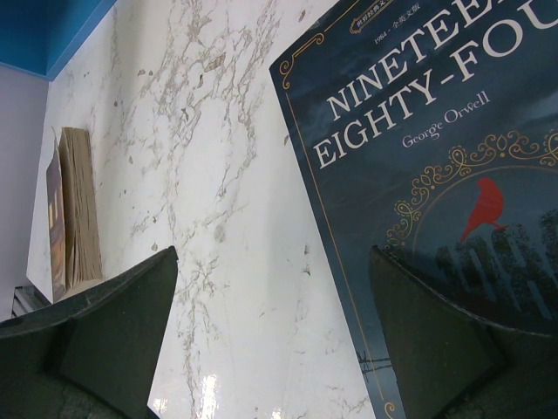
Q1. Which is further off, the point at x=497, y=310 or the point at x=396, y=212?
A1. The point at x=396, y=212

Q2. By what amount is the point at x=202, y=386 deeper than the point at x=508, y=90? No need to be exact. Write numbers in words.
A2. Five inches

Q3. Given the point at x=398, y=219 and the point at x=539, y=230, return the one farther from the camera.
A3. The point at x=398, y=219

